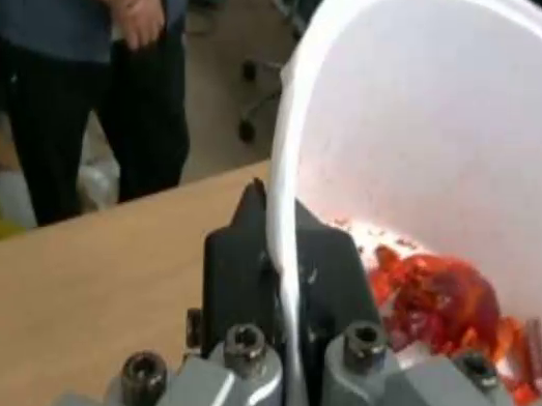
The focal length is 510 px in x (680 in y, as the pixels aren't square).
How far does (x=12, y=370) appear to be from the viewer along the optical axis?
0.521 metres

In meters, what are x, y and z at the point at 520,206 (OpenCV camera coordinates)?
(0.111, 0.001, 0.236)

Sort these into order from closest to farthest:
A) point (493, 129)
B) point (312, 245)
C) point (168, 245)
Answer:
point (312, 245), point (493, 129), point (168, 245)

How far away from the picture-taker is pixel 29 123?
0.928m

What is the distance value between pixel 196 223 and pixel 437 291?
0.523m

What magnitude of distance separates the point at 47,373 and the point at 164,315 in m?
0.143

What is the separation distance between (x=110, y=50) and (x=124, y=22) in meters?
0.075

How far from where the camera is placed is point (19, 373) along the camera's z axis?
0.521m

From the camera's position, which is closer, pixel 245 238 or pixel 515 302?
pixel 245 238

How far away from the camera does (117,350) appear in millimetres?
561

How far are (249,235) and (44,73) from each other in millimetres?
859

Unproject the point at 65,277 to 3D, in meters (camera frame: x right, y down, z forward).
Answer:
(-0.256, 0.069, 0.608)

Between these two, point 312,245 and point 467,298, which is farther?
point 467,298

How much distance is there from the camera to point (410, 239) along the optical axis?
242mm

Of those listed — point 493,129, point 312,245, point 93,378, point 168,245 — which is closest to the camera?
point 312,245

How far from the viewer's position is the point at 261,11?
2.892m

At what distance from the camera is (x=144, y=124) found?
1066mm

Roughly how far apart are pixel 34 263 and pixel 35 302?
0.050 meters

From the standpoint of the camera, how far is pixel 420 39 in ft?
0.673

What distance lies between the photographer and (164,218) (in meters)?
0.705

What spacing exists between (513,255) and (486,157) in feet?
0.120

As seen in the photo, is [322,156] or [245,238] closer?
[245,238]

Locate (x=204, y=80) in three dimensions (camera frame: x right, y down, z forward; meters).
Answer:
(-0.317, -0.433, 2.383)
